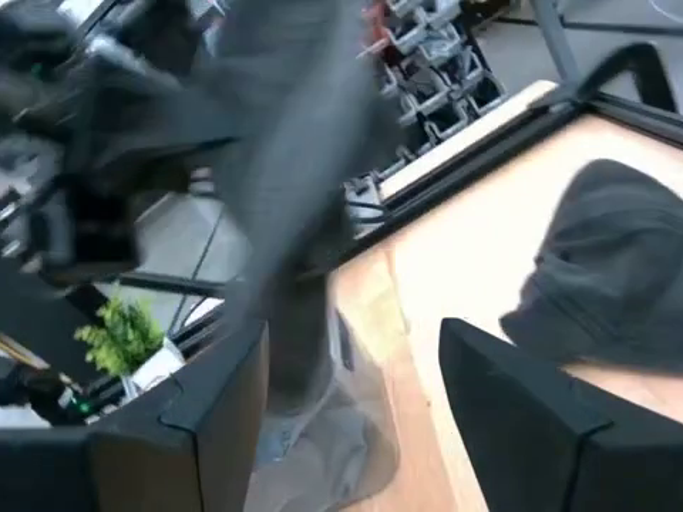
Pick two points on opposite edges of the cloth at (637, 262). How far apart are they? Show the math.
True size ≈ 13.6 cm
Opposite edges: (628, 366), (645, 175)
Apparent size = √((645 − 628)² + (366 − 175)²) = 192 px
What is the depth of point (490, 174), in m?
0.596
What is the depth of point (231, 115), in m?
0.205
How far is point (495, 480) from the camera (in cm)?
7.9
